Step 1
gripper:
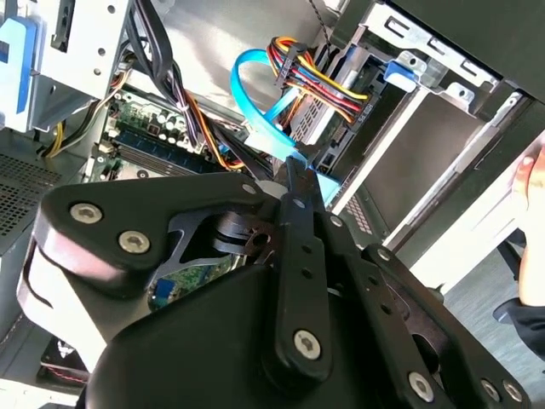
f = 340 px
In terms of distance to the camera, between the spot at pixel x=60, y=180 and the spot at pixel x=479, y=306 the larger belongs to the spot at pixel x=479, y=306.
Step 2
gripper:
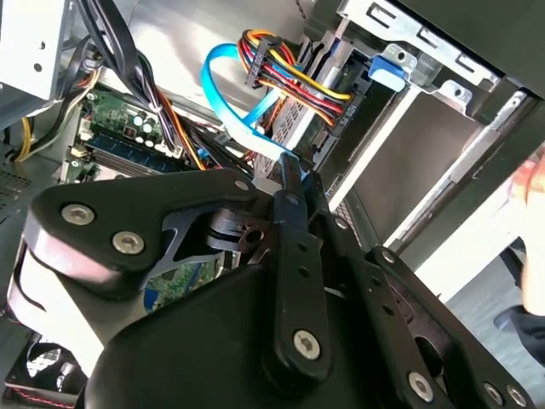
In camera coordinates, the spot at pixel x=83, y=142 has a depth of 11.8 in.
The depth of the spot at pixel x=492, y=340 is 78.2 in.
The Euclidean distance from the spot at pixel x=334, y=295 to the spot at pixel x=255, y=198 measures 1.7 in.
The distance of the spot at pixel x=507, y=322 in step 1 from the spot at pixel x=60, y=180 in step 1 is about 34.8 in.
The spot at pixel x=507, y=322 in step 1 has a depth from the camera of 29.1 in.
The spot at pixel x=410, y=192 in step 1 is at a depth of 10.3 in.
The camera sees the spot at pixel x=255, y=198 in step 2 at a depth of 4.6 in.
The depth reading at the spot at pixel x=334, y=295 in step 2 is 3.6 in.
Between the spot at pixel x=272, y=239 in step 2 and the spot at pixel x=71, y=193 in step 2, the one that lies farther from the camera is the spot at pixel x=272, y=239 in step 2.
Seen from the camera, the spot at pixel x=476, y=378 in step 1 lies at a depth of 3.2 in.
